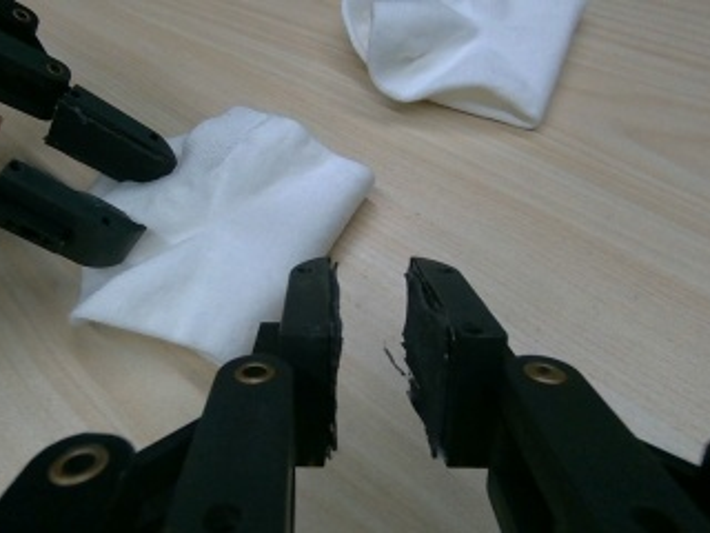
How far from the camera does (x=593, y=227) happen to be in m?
0.164

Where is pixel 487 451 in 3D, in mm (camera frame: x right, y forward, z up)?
(21, 78, -30)

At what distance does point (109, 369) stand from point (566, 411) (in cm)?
13.0

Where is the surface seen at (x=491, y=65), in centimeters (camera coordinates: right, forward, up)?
(5.2, 18.9, 7.8)

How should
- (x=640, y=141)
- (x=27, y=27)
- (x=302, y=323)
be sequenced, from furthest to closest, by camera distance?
(x=640, y=141) > (x=27, y=27) > (x=302, y=323)

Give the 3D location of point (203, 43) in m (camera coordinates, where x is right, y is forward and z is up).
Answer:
(-0.075, 0.233, 0.110)

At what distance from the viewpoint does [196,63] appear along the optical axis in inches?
8.83

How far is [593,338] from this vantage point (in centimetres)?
14.3

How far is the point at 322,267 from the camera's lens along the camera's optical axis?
0.308 ft

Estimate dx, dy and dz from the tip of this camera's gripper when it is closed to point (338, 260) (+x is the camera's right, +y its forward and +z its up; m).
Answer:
(-0.008, 0.049, 0.008)

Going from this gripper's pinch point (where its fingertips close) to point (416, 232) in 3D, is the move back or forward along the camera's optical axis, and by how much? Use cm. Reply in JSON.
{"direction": "forward", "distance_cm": 5.4}

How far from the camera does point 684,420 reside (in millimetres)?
130

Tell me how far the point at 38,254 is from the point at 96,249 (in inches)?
1.84

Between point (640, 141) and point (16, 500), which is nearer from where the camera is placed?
point (16, 500)

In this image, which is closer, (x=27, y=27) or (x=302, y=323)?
(x=302, y=323)

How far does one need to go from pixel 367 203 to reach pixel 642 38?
150 mm

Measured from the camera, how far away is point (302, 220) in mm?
153

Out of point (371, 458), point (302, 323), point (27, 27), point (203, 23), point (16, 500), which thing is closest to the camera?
point (16, 500)

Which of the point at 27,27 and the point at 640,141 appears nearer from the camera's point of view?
the point at 27,27

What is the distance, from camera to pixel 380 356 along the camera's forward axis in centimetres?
14.3

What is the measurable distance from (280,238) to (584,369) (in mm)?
96

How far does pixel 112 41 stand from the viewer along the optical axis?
23.9cm

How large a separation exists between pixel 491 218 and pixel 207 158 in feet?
0.326

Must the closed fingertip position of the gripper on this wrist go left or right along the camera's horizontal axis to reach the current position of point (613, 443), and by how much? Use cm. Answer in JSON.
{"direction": "right", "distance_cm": 2.8}

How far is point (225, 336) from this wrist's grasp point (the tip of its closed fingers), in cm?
4.5

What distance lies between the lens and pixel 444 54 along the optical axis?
194 millimetres

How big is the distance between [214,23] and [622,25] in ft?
0.636
